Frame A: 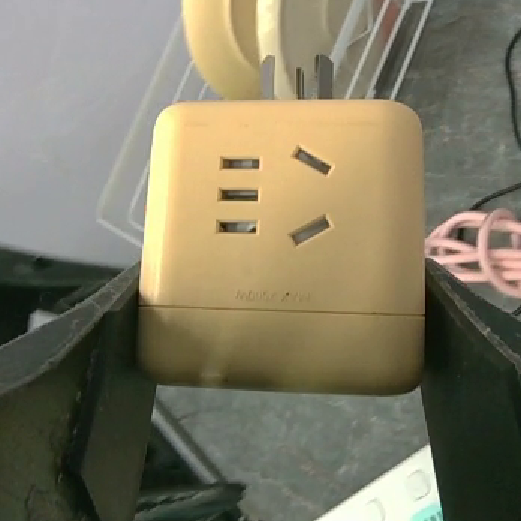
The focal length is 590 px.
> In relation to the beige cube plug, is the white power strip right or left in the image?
right
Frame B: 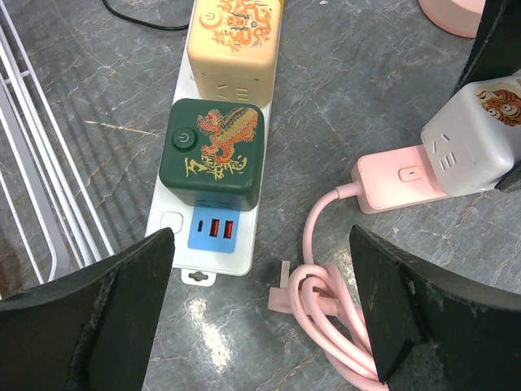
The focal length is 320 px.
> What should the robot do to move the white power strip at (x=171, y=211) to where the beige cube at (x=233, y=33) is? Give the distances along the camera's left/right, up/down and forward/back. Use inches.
right: 1.9 / up: 4.5 / back: 1.2
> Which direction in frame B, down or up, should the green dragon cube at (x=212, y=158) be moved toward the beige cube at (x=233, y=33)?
up
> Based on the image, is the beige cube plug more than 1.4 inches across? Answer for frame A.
Yes
